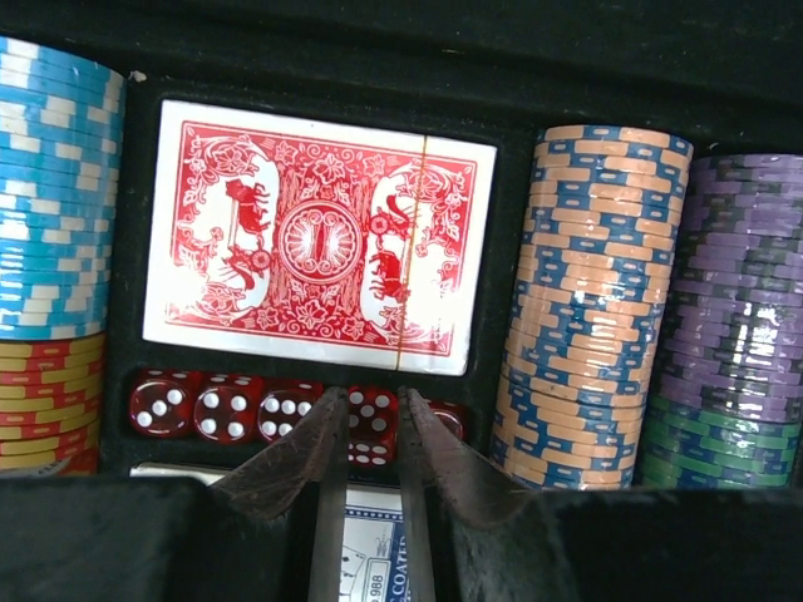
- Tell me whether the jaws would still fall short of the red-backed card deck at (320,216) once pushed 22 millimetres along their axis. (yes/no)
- Yes.
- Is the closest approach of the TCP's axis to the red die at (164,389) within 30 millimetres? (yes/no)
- No.
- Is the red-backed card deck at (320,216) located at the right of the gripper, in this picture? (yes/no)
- No.
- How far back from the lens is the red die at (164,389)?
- 151 millimetres.
